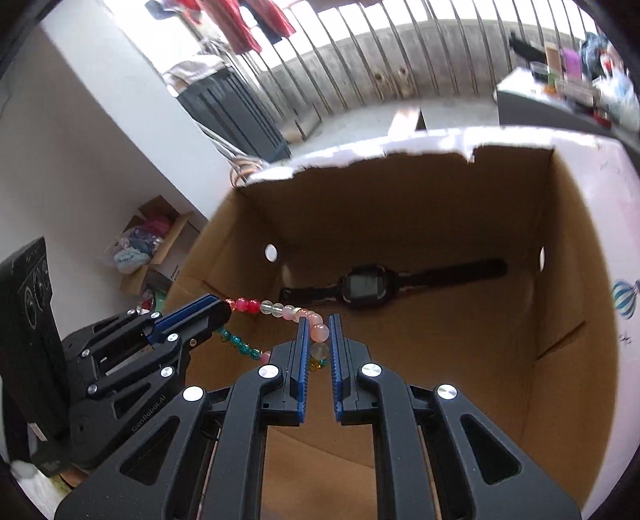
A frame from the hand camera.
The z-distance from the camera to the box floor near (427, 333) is 7.4 inches.
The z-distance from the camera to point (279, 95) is 67.6 inches.
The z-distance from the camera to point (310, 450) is 6.8 inches.
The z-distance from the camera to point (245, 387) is 2.7 inches.
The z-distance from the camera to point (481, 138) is 4.9 inches.
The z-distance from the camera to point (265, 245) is 11.7 inches.
